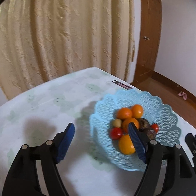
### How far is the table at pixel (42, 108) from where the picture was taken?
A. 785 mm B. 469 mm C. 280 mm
C

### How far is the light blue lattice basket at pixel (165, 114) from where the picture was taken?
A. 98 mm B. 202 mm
B

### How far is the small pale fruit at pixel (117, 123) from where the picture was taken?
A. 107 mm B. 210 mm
B

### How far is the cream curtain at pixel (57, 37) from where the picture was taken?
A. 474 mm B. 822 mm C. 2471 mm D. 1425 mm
A

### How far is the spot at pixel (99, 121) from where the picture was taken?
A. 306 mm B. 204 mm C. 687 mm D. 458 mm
B

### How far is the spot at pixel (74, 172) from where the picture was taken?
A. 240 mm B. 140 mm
B

